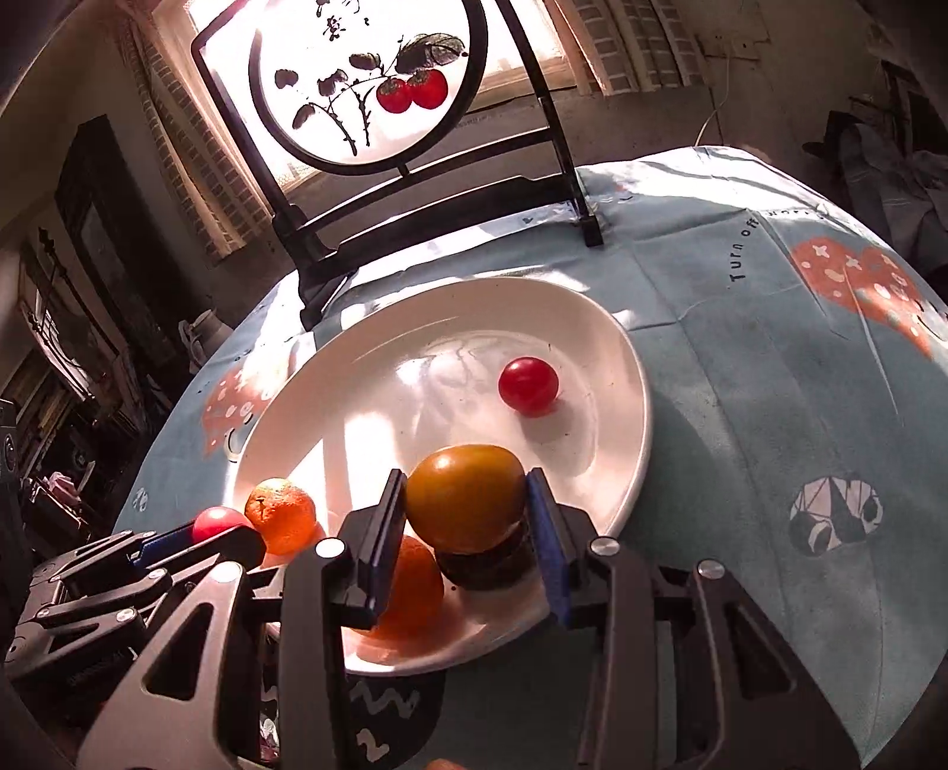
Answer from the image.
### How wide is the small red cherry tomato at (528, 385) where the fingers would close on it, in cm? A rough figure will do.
3 cm

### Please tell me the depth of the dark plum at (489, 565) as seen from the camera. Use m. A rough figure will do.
0.12 m

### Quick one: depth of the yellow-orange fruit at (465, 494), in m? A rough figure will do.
0.10 m

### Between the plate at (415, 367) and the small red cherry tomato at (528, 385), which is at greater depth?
the plate

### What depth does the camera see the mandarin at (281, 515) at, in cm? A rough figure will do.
16 cm

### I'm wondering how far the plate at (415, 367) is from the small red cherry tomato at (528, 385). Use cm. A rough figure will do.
11 cm

